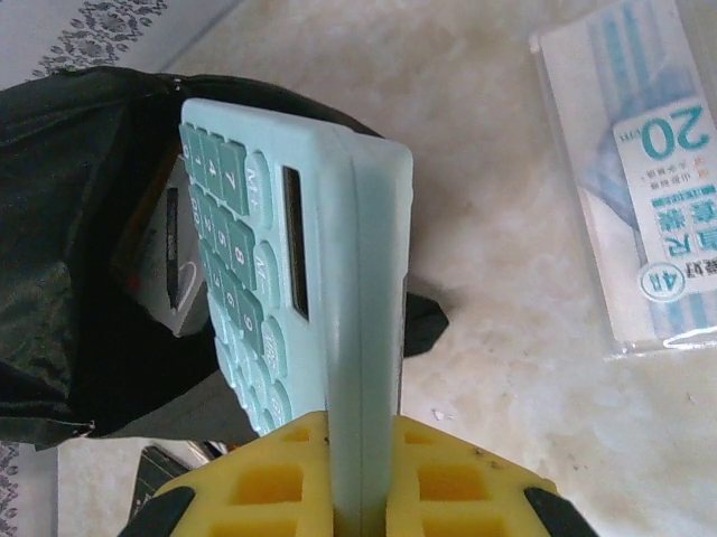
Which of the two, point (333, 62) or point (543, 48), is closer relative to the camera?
point (543, 48)

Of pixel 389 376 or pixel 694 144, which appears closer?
pixel 389 376

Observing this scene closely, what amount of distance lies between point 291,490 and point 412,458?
0.02m

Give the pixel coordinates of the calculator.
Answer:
[304, 257]

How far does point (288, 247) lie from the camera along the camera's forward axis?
9.1 centimetres

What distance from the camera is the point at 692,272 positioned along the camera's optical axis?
24.5cm

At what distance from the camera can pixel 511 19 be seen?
322mm

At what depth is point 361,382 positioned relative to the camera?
62 mm

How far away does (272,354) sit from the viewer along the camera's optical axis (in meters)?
0.11

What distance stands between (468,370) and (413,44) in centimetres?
27.1

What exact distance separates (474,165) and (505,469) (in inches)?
11.41

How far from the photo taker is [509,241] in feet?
1.01

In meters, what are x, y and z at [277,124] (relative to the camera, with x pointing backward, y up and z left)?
(-0.084, 0.028, 0.016)

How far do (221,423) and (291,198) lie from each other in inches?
8.36

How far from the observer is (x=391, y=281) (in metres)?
0.06

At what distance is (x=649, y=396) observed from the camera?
251 mm

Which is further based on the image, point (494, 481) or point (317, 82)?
point (317, 82)

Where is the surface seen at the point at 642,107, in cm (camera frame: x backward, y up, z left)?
(-26.8, 10.2, -17.5)
